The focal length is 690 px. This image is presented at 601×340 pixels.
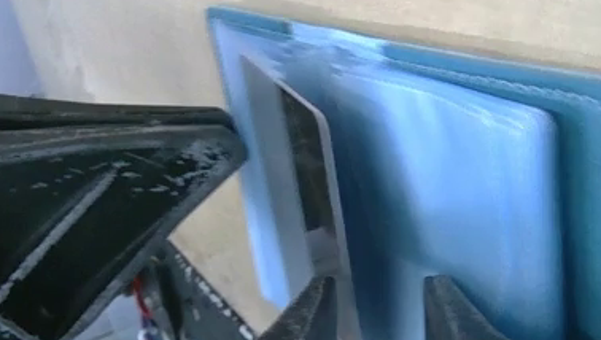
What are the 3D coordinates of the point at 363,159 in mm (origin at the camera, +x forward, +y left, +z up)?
(147, -14, 2)

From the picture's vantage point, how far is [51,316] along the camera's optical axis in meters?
0.20

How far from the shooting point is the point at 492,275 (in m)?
0.12

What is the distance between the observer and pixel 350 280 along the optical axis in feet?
0.54

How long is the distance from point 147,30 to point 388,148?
0.621 ft

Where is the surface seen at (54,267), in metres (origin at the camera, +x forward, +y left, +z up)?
(0.202, 0.068, -0.028)

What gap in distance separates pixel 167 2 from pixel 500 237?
186 mm

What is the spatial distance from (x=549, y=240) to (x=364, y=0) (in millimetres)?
68

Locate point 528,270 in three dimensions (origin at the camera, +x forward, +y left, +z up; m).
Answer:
(0.109, -0.038, -0.017)

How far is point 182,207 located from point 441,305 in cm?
10.5

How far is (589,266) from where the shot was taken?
103 millimetres

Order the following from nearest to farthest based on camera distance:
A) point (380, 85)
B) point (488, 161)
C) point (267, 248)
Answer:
1. point (488, 161)
2. point (380, 85)
3. point (267, 248)

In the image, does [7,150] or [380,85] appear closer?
[380,85]

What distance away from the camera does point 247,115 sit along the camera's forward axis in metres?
0.20

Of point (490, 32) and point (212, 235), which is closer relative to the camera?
point (490, 32)

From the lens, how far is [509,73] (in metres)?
0.11

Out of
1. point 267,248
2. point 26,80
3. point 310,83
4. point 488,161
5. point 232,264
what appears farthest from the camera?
point 26,80

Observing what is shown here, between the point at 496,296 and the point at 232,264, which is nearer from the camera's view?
the point at 496,296

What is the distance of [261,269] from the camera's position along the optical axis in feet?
0.75

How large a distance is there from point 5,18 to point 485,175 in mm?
681

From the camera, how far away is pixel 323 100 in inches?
6.06

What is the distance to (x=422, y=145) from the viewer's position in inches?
4.99

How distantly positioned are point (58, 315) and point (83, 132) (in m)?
0.05
